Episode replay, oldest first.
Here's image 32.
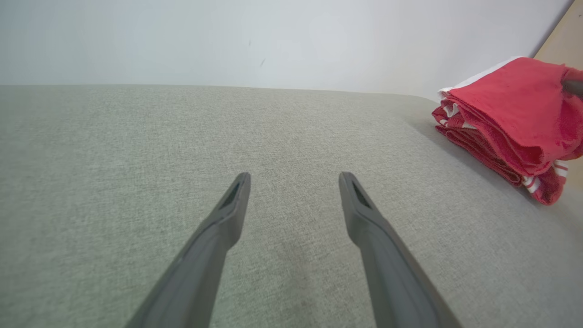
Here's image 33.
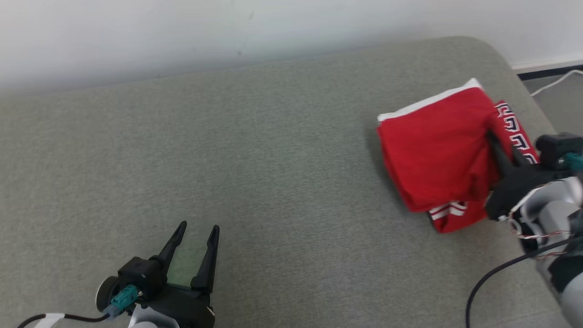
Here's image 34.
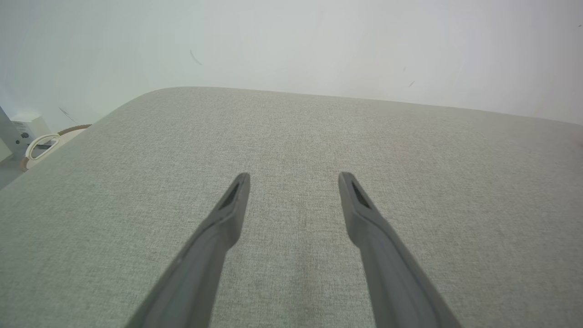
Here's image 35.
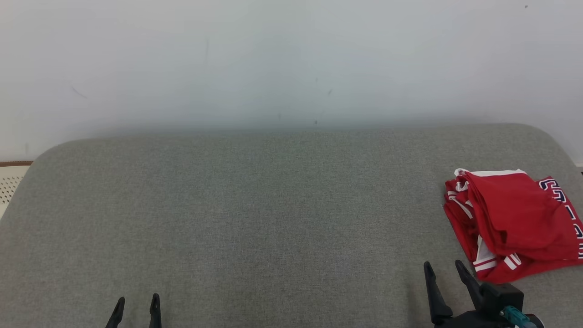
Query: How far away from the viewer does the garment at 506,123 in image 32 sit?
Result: ~10.0 inches
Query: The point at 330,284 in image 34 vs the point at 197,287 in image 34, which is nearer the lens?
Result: the point at 197,287 in image 34
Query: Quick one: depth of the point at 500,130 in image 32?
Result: ~9.9 inches
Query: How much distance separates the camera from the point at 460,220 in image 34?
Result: ~7.5 inches
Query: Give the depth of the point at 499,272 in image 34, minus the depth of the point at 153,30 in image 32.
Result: -8.6 inches
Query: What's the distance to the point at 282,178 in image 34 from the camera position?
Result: ~8.6 inches
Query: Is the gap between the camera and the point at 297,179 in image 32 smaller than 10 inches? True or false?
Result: true
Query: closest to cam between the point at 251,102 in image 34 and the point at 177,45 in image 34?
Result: the point at 251,102 in image 34
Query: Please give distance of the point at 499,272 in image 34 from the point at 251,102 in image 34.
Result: ~13.7 inches
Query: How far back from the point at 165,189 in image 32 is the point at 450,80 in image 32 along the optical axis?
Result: ~25.4 inches
